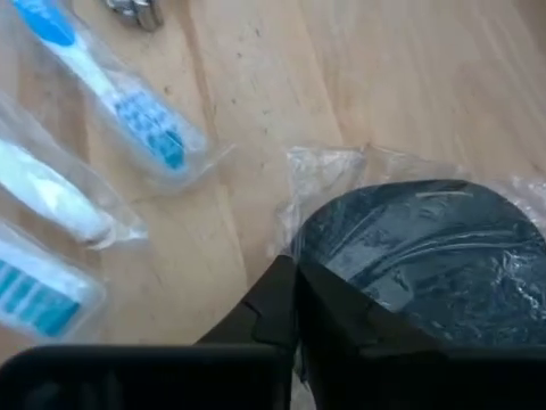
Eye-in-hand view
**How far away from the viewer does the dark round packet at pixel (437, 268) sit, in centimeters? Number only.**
12.2

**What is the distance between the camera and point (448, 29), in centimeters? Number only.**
15.7

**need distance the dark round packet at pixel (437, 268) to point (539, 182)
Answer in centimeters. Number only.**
5.5

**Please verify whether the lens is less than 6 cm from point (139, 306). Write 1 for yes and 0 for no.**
0

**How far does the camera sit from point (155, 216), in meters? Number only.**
0.125

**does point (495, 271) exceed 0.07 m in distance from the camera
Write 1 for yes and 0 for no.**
1

